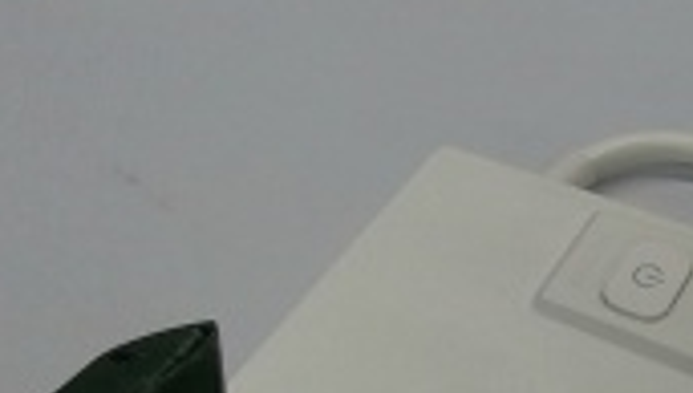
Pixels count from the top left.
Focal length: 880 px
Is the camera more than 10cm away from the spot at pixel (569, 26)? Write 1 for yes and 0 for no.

1

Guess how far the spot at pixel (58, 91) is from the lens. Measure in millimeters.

That's 300mm.

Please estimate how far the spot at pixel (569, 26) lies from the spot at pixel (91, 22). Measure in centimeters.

About 16.2cm, straight-line.

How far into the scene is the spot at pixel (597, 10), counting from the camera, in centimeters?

About 26.4cm from the camera.

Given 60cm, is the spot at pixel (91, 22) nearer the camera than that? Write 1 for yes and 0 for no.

1

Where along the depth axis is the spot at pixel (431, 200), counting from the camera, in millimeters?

That's 190mm.

